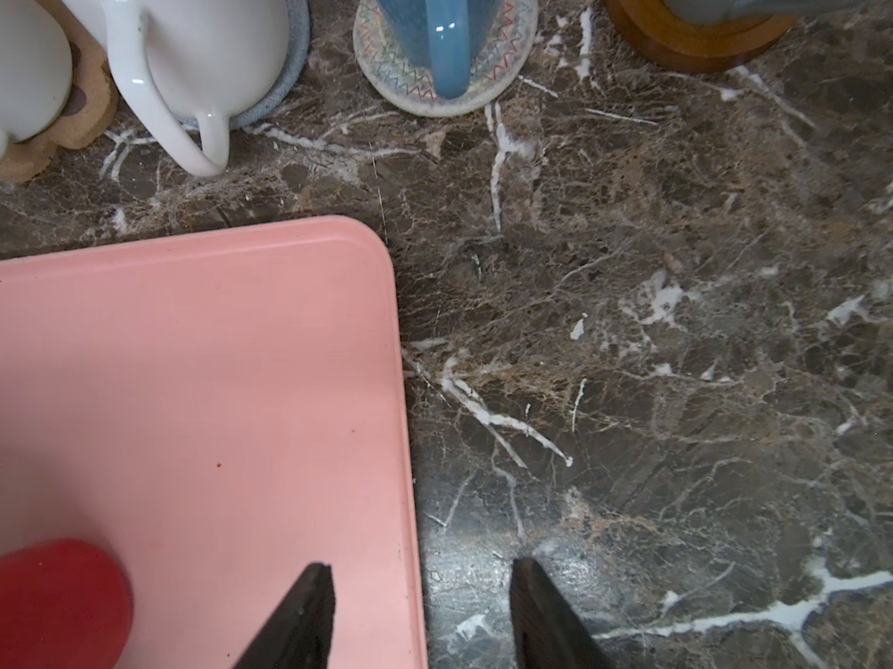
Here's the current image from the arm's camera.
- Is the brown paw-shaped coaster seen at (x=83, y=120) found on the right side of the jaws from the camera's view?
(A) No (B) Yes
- A
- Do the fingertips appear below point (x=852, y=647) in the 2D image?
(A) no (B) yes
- A
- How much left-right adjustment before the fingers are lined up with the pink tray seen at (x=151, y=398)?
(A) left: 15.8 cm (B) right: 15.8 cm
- A
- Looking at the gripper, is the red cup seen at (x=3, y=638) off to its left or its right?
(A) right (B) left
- B
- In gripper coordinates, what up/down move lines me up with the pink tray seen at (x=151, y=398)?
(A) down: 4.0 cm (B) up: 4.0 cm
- A
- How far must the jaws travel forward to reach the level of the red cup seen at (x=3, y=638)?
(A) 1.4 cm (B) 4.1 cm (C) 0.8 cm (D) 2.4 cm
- B
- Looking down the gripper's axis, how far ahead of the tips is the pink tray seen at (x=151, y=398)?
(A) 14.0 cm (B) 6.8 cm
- A
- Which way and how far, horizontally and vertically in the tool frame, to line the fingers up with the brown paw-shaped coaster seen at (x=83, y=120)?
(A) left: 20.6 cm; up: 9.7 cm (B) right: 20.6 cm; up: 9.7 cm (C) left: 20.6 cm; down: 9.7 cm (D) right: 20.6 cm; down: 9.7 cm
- A
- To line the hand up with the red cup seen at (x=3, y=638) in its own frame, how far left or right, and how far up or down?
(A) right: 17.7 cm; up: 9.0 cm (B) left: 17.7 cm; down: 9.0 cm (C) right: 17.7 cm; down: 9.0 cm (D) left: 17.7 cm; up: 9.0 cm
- B
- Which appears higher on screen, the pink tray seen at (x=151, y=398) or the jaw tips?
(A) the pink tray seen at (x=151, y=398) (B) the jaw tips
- A
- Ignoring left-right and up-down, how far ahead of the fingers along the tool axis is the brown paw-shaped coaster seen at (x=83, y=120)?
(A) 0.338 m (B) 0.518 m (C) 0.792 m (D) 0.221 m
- D
